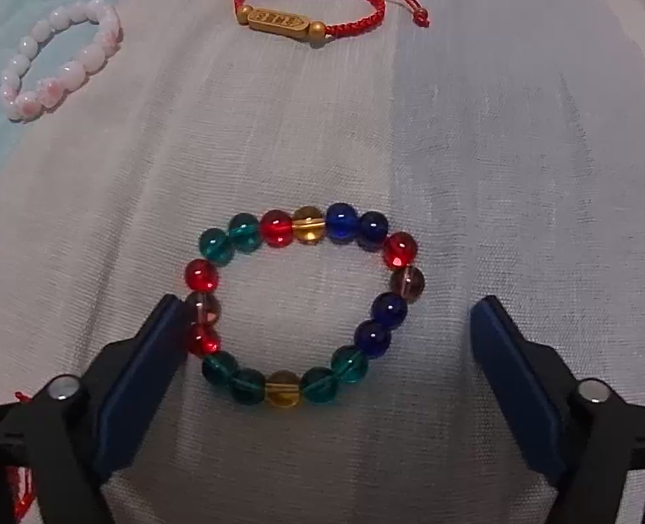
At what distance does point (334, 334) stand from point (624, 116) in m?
0.155

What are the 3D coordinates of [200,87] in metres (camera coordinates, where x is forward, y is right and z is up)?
(0.146, -0.047, 0.064)

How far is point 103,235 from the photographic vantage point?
123 millimetres

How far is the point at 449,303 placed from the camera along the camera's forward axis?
0.116m

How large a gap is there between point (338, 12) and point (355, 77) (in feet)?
0.145

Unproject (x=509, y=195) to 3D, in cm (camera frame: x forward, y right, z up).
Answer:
(12.8, 6.1, 2.0)

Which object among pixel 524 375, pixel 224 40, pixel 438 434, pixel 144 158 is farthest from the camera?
pixel 224 40

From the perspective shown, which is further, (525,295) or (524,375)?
(525,295)

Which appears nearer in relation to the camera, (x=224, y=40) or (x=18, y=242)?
(x=18, y=242)

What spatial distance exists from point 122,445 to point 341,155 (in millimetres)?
105

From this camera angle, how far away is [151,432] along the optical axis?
0.103 m

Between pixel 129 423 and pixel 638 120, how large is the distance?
212mm

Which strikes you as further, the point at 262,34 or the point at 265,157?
the point at 262,34

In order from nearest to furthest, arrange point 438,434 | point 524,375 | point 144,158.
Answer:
point 524,375 < point 438,434 < point 144,158

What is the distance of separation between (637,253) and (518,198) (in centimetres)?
5.1

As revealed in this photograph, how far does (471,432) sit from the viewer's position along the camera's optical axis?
0.103 meters

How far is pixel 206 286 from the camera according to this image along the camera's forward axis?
116 millimetres

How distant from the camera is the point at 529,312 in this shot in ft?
0.375

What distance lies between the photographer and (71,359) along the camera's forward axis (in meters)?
0.109

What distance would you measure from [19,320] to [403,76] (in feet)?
0.535

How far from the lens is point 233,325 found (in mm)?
114

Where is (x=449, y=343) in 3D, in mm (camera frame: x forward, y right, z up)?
(112, 35, -23)

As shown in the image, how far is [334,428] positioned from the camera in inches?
4.12
